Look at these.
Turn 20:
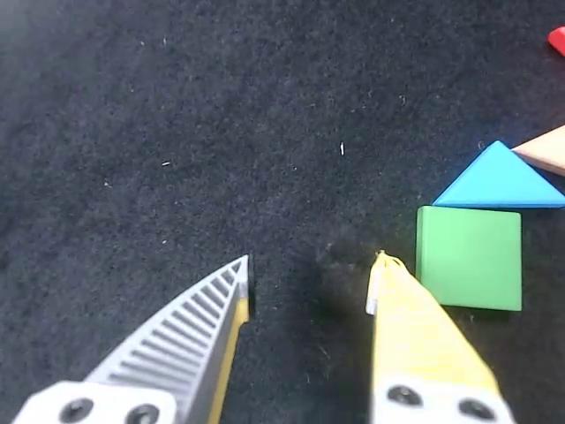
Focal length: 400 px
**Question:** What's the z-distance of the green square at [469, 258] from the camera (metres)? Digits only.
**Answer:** 0.15

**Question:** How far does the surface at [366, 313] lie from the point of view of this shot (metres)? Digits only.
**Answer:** 0.15

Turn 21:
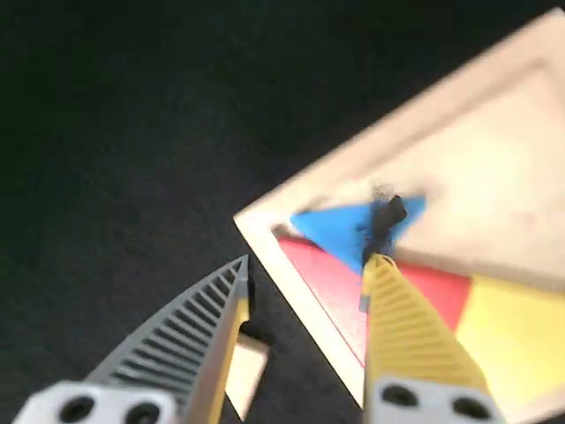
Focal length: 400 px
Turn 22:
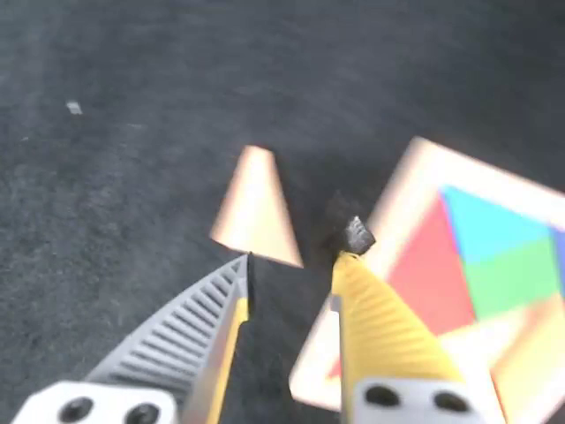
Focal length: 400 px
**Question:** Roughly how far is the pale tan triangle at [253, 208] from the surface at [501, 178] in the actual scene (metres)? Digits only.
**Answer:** 0.09

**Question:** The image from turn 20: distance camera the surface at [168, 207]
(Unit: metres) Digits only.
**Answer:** 0.16

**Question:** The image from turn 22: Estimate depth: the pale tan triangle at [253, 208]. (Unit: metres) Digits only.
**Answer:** 0.15

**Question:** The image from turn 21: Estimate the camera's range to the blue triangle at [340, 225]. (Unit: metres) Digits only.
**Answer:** 0.14

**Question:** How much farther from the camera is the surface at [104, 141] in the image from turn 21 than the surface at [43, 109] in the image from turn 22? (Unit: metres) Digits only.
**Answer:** 0.02

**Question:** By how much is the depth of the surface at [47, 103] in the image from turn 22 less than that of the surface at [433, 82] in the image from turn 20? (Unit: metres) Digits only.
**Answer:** 0.03

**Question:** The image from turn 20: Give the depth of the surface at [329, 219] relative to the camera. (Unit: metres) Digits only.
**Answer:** 0.16

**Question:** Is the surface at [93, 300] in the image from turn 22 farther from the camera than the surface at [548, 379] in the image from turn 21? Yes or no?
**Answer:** yes

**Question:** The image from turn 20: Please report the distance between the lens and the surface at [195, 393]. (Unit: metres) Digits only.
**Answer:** 0.08

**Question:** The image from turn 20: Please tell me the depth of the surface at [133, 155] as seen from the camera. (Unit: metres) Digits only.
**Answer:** 0.16

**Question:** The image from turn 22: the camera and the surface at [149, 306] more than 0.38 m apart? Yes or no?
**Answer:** no

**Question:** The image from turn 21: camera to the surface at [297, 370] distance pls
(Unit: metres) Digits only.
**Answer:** 0.16

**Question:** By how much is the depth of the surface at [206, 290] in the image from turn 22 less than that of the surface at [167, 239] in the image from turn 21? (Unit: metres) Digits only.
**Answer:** 0.05

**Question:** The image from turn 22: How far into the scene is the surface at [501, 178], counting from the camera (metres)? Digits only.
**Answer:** 0.14

